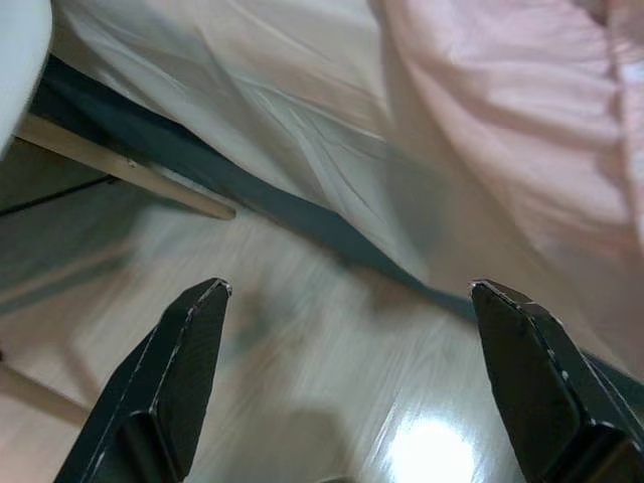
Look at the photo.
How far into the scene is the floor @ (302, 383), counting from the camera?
I'd estimate 50.5 centimetres.
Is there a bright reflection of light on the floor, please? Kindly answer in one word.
Yes
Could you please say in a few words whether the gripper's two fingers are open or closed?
Open, spread wide apart
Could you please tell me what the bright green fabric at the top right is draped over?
The fabric there is pink, not green.
